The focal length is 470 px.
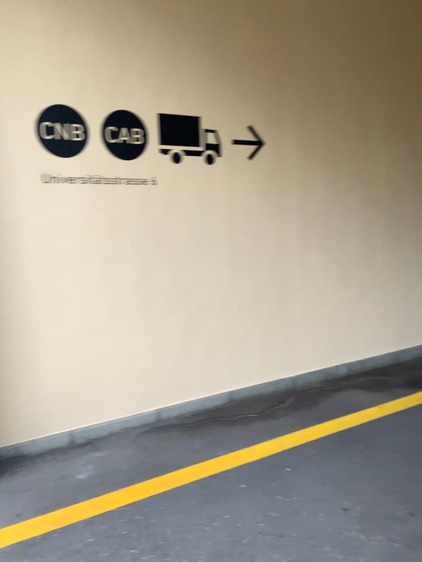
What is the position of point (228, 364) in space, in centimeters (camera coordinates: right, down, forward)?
(15, 71, 370)

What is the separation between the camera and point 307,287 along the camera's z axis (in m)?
3.98

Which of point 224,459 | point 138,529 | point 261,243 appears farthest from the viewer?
point 261,243

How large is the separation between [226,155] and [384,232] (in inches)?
70.5

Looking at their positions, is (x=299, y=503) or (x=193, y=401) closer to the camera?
(x=299, y=503)

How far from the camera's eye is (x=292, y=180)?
381cm

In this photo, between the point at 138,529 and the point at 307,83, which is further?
the point at 307,83

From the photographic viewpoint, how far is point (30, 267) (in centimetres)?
295

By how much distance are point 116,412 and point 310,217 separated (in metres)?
2.19

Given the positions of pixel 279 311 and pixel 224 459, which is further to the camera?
pixel 279 311

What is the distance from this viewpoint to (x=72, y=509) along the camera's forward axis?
240 centimetres

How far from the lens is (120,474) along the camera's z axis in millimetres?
2727

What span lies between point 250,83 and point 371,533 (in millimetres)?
3024

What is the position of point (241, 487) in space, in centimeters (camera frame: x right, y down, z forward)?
(17, 116, 255)

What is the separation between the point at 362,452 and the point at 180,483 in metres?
1.15

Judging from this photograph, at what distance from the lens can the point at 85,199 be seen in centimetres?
307

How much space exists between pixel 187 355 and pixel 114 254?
3.10 ft

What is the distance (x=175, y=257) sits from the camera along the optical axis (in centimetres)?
340

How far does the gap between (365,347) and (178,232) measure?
7.10 feet

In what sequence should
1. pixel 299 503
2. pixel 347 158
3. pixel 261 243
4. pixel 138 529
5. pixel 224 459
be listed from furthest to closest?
pixel 347 158 > pixel 261 243 > pixel 224 459 > pixel 299 503 > pixel 138 529

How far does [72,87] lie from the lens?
2965 millimetres

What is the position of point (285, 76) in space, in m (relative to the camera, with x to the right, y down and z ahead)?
(0.60, -1.56, 3.68)

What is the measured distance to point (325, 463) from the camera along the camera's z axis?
2.78 meters
